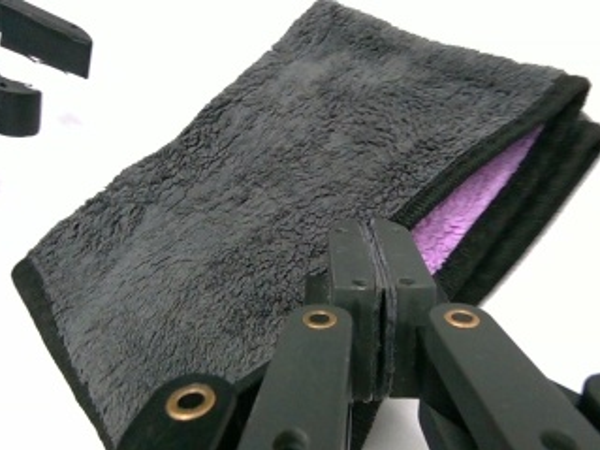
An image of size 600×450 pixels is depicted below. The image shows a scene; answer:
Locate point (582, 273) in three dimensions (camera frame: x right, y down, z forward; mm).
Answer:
(94, 16, 129)

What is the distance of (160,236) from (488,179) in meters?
0.130

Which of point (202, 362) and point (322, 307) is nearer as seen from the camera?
point (322, 307)

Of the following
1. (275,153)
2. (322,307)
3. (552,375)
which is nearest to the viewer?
(322,307)

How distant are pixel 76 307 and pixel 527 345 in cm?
16.4

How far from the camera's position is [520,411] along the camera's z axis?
0.047 metres

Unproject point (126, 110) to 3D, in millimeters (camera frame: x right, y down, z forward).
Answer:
(-103, -69, 251)

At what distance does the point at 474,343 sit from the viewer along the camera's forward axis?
6.1 cm

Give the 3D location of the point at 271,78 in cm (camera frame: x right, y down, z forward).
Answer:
(-1.3, -7.2, 20.2)

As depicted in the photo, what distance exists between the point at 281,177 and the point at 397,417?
3.82 inches

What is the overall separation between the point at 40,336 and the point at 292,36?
180 millimetres

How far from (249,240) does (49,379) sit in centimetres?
9.8

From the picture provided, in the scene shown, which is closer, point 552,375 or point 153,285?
point 552,375

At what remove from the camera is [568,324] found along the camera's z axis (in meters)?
0.123

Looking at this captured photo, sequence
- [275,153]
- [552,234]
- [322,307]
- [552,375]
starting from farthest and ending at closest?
[275,153], [552,234], [552,375], [322,307]

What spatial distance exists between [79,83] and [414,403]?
0.286m

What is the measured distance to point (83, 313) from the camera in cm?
16.2

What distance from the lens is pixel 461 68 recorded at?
16.4cm

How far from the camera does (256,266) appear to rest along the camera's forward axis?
0.147 m

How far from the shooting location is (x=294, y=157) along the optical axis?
0.170 meters

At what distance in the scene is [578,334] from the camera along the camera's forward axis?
0.121m

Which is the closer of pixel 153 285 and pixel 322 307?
pixel 322 307

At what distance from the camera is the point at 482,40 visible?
0.197 meters
